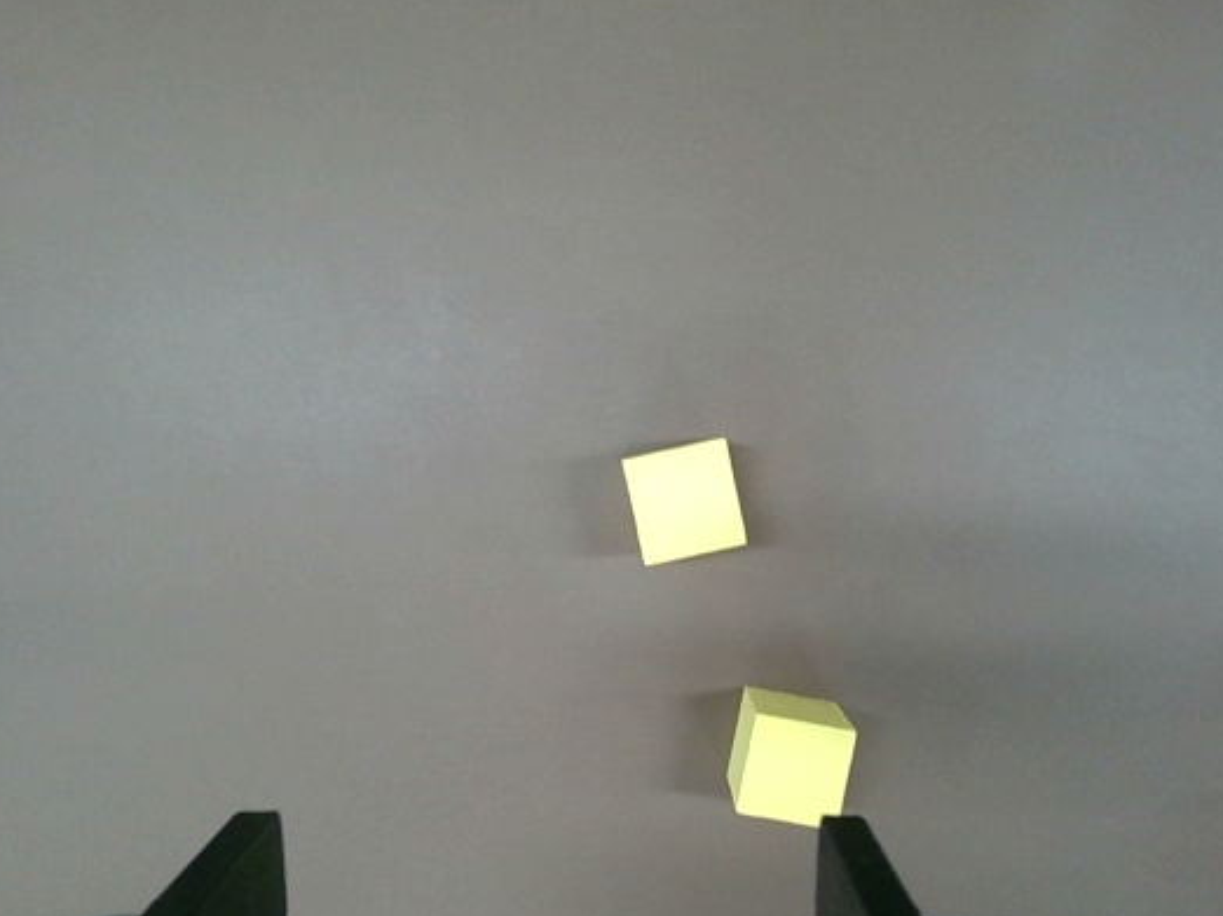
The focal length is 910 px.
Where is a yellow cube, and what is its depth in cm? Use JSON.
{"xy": [795, 739], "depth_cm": 53.5}
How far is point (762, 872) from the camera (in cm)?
60.4
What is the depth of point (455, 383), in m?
0.577
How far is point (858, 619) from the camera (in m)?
0.588
